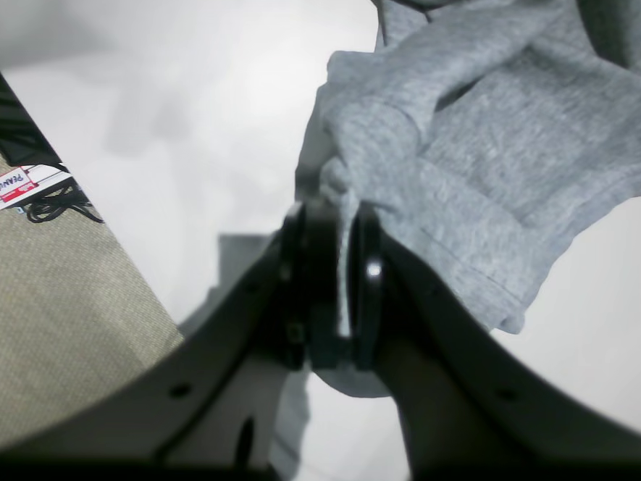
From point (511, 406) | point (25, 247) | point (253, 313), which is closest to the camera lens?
point (511, 406)

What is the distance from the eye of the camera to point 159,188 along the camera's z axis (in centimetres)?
23.8

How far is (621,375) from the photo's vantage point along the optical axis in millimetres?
309

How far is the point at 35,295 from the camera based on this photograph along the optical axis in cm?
96.5

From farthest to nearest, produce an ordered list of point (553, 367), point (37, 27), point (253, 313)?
point (553, 367), point (37, 27), point (253, 313)

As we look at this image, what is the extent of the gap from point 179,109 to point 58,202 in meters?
0.850

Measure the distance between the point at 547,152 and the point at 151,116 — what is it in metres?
0.225

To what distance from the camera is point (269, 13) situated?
22.0 cm

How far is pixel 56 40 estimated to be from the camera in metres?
0.215

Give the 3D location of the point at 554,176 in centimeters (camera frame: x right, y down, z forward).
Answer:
(13.3, -3.6, 22.1)

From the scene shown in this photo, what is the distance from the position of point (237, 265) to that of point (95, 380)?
0.998 meters

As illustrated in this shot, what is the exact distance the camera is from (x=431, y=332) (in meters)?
0.070

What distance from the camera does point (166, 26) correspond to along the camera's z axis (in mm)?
217

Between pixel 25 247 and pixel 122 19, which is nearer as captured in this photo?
pixel 122 19

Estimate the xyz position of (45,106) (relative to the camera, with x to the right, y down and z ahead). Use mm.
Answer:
(-148, -72, 221)

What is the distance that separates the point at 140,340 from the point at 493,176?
1.008 metres

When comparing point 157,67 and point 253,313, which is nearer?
point 253,313

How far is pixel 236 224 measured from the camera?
0.249 meters

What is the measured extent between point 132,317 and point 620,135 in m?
1.036

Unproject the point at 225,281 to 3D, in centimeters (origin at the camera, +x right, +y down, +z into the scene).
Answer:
(-6.1, 2.7, 25.8)

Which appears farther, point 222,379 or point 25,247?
point 25,247

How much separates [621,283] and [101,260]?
1001 mm

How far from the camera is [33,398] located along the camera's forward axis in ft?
3.387
